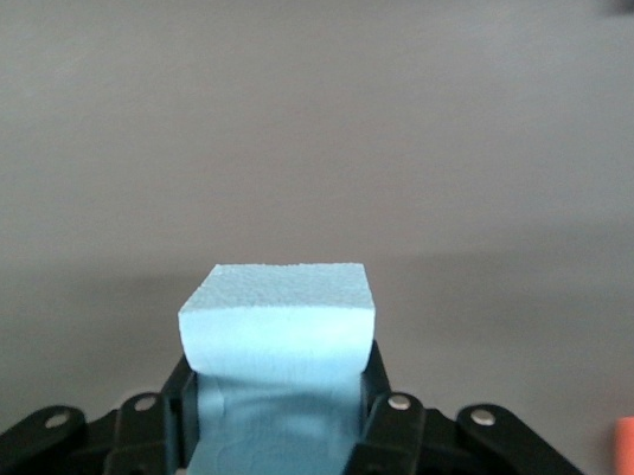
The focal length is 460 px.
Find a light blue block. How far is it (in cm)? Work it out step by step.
Location: (275, 337)
Opposite edges: (198, 377), (359, 377)
Size in the image = 359 - 198 = 161 px
True size ≈ 4.7 cm
Distance from the camera = focal length * true size / size in the image = 460 * 4.7 / 161 = 13.4 cm
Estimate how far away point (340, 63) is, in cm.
35.4
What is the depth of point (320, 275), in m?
0.177
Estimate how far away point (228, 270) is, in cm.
18.5
